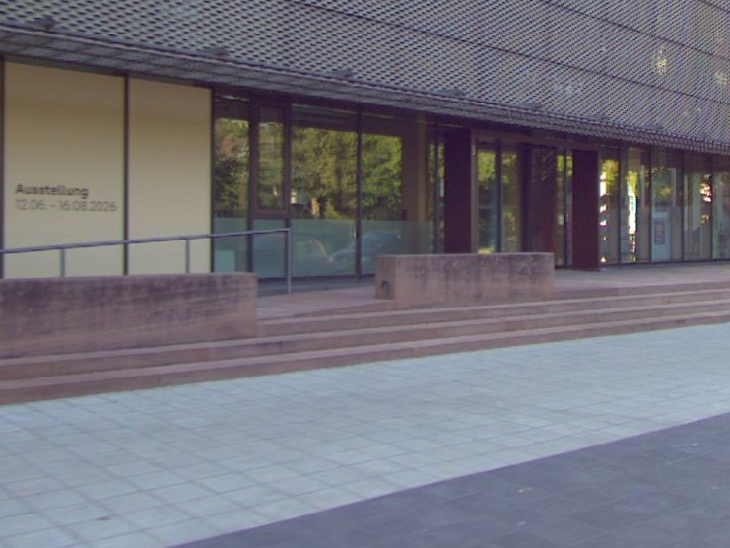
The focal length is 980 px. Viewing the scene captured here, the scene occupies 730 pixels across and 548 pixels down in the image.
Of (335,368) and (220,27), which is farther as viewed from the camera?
(220,27)

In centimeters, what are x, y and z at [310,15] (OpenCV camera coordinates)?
(-74, -346, 1345)

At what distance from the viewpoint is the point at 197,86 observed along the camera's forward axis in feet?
43.1

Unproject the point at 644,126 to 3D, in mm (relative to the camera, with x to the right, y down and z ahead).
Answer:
(5201, -2631, 17794)

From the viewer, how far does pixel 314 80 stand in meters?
12.5

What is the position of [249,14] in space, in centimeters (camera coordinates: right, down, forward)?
(-149, -327, 1271)

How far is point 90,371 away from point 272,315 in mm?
2614

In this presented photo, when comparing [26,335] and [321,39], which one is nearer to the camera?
[26,335]

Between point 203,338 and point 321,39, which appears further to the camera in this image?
point 321,39

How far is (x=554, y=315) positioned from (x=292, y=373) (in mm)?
4603

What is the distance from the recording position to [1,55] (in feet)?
38.3

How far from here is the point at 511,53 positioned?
16789 millimetres

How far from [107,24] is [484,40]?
7.11m

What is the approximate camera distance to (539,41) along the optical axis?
17.3m

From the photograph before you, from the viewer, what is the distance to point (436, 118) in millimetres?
16632

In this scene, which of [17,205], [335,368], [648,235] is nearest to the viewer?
[335,368]

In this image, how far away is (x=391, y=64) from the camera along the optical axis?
14.7 meters

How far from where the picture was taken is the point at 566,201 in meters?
20.2

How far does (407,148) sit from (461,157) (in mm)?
1105

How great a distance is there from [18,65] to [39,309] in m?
3.83

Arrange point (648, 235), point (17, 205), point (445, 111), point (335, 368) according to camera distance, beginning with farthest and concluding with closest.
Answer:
1. point (648, 235)
2. point (445, 111)
3. point (17, 205)
4. point (335, 368)

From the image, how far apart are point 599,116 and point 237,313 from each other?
8.98 meters

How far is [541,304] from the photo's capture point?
1306 cm
